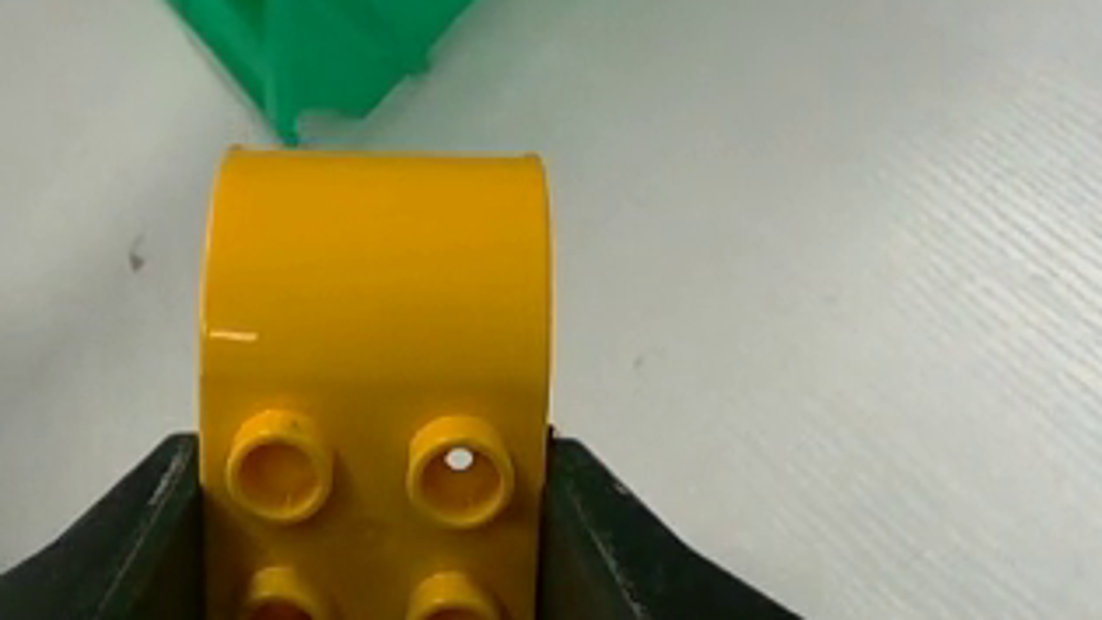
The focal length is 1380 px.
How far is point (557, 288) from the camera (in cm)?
45.7
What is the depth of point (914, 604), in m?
0.350
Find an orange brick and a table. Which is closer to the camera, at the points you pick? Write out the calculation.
Orange brick: at (376, 331), depth: about 12.4 cm
Table: at (1082, 243), depth: about 36.4 cm
Comparison: 12.4 < 36.4
Closer: orange brick
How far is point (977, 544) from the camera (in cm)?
34.7
